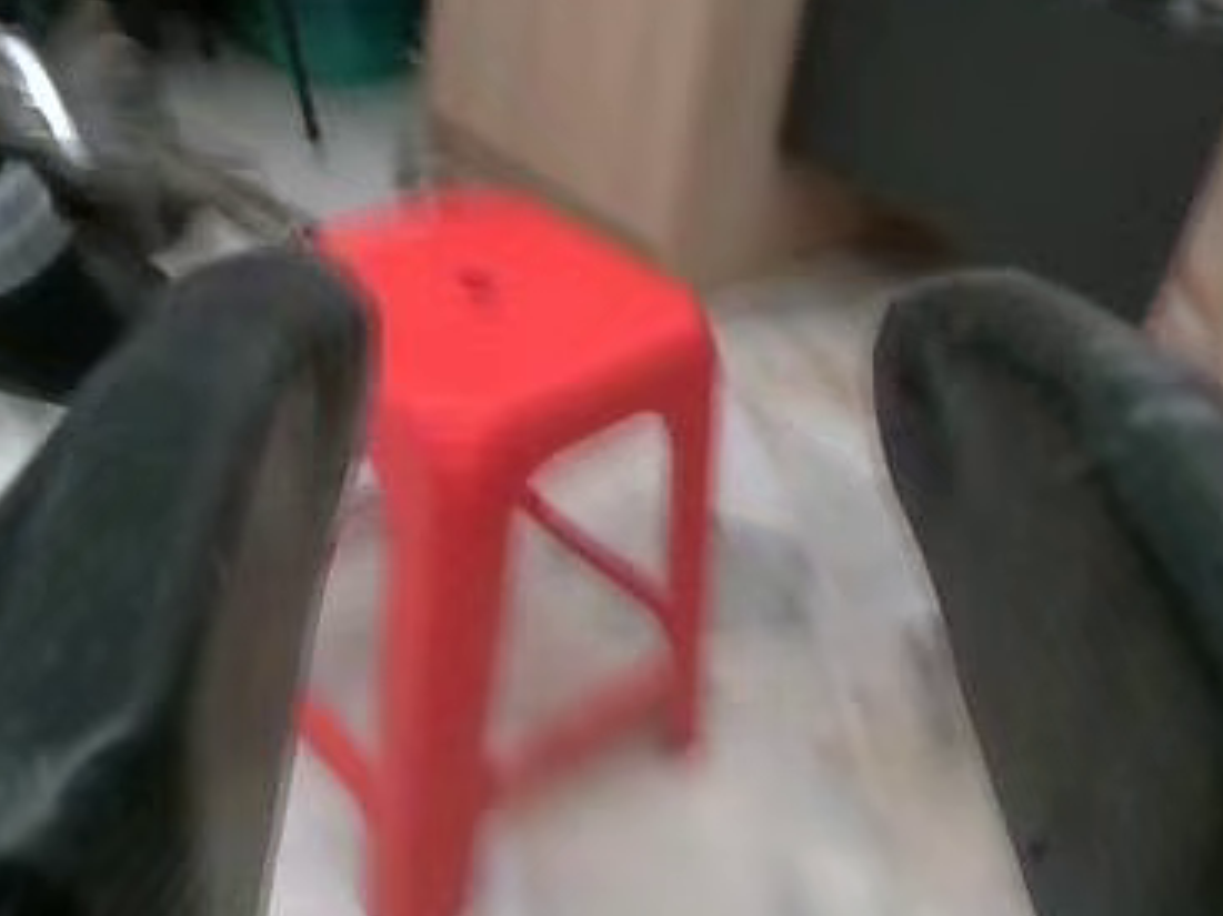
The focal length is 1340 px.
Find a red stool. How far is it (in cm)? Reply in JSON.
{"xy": [531, 338], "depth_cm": 88.3}
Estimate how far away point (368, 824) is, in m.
0.938
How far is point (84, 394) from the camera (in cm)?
7.1
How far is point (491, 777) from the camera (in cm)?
93.7
